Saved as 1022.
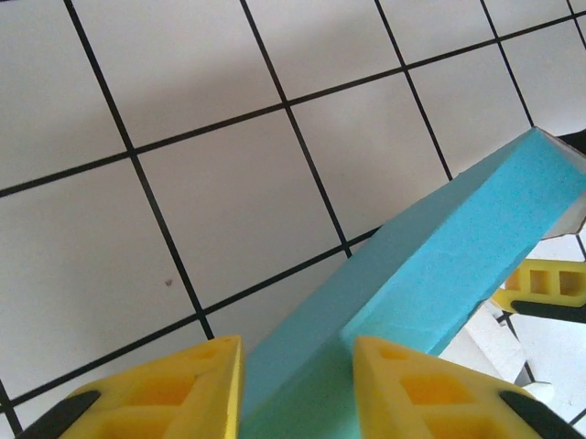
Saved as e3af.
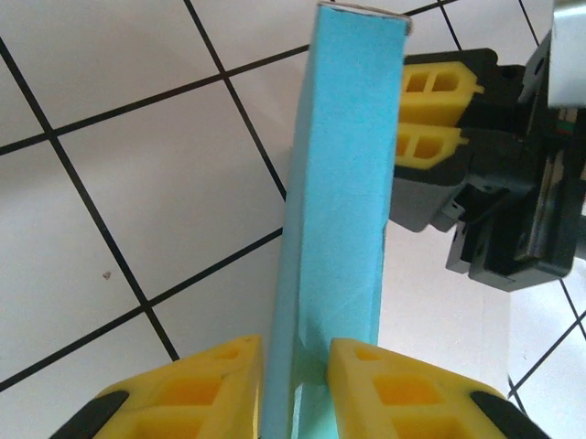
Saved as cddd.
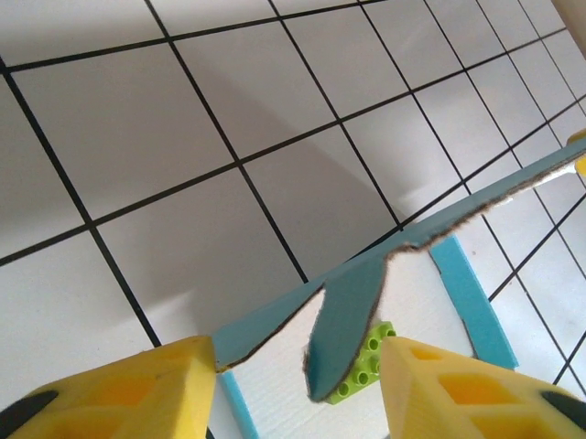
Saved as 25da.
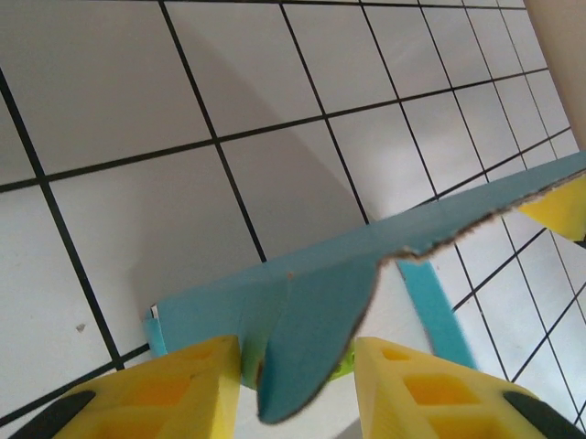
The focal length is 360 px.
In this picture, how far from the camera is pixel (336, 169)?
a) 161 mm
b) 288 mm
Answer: b) 288 mm
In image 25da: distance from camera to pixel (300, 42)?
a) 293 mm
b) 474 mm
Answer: a) 293 mm
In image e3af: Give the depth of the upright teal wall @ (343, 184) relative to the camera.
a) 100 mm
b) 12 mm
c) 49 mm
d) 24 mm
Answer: a) 100 mm
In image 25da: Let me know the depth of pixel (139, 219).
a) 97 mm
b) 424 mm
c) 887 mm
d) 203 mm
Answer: d) 203 mm
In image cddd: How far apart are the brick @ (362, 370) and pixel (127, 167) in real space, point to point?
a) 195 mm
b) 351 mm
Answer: a) 195 mm
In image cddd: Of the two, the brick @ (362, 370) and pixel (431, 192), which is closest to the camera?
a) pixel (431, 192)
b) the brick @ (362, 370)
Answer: b) the brick @ (362, 370)
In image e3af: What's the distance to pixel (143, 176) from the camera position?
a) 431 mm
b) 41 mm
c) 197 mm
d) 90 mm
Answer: c) 197 mm
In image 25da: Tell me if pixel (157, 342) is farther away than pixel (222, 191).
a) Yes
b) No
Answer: b) No
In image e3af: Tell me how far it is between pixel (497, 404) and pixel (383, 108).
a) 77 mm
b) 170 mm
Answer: a) 77 mm
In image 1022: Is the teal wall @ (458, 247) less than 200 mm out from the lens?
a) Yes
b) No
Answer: a) Yes
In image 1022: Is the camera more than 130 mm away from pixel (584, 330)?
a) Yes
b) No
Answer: a) Yes
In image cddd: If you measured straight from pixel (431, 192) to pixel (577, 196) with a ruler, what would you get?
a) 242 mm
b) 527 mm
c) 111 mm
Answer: a) 242 mm
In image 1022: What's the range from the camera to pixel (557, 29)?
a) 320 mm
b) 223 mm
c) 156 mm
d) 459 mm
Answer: a) 320 mm
